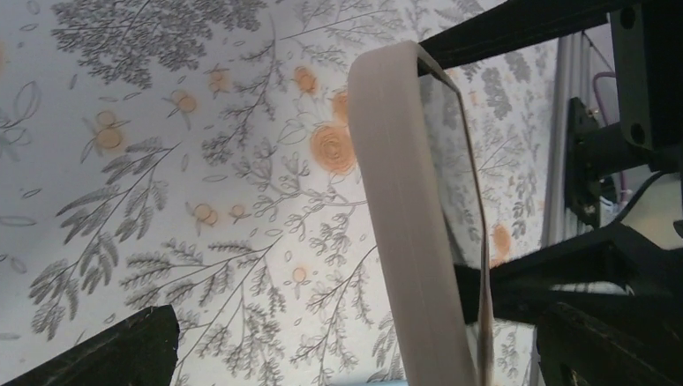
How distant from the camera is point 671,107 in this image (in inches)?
4.64

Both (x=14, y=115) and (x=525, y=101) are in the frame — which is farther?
(x=525, y=101)

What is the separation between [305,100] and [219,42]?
0.069 meters

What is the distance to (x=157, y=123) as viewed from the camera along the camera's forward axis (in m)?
0.215

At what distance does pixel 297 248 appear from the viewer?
0.244 meters

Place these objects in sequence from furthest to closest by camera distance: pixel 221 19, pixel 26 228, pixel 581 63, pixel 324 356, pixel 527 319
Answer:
pixel 581 63 > pixel 221 19 > pixel 324 356 > pixel 26 228 > pixel 527 319

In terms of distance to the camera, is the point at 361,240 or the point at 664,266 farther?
the point at 361,240

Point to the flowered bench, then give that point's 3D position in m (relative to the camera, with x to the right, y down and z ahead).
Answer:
(149, 155), at (-0.104, -0.020, 0.208)

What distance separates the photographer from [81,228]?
18.2 cm

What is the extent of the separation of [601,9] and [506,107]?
391mm

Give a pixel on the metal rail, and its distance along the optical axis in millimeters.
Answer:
[557, 155], 491 millimeters

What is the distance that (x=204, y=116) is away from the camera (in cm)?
23.2

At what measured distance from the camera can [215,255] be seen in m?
0.214

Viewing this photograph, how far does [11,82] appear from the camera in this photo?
18.1 cm

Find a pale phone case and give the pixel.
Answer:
(405, 199)

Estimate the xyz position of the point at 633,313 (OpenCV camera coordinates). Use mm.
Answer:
(84, 35, 107)

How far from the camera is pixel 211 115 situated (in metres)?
0.234

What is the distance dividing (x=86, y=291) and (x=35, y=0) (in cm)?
15.1

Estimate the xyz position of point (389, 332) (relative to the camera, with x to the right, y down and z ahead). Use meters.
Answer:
(0.034, 0.097, 0.267)
